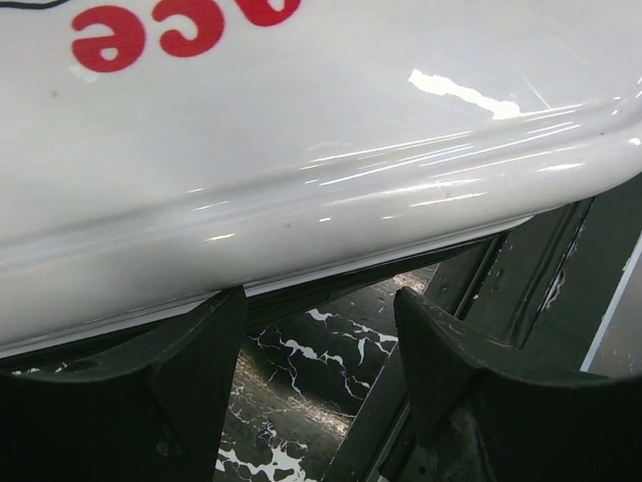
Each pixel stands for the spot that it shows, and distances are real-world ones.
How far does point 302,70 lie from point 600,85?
10.0 cm

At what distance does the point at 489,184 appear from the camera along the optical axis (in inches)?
4.98

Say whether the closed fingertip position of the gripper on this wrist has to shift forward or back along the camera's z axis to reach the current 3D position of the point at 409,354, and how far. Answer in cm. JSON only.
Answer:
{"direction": "back", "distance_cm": 2.6}

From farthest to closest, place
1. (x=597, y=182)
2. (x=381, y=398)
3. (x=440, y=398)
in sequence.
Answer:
(x=381, y=398), (x=597, y=182), (x=440, y=398)

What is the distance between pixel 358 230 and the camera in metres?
0.123

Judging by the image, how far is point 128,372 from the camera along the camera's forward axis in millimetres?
67

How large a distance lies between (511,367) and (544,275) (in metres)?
0.342

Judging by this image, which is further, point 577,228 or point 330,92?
point 577,228

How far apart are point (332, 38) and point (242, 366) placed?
0.275 m

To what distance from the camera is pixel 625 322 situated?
372 mm

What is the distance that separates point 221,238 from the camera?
115mm

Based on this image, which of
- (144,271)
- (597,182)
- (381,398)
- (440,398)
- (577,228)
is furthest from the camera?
(577,228)

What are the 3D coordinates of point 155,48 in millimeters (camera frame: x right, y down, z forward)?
(-49, -58, 115)

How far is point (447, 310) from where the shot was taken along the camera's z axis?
0.359 meters

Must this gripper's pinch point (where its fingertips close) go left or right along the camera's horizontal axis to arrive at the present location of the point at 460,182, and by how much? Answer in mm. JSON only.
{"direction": "right", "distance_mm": 46}

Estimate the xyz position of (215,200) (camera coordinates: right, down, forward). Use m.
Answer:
(-0.031, -0.013, 0.115)

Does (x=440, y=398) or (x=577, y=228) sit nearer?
(x=440, y=398)

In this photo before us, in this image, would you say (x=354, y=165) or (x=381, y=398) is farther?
(x=381, y=398)

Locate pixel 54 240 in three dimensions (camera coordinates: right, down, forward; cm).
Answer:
(-7.6, -0.1, 10.9)

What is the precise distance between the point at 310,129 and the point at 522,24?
8.1 centimetres

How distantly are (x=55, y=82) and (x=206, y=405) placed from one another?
101mm

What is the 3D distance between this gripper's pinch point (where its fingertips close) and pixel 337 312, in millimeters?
198

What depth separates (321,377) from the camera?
1.102ft

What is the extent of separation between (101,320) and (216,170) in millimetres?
63

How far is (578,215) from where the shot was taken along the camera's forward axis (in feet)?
1.243

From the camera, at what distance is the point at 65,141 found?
0.363 ft

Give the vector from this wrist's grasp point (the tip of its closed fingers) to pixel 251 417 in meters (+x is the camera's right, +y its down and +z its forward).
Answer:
(-0.058, 0.125, 0.176)
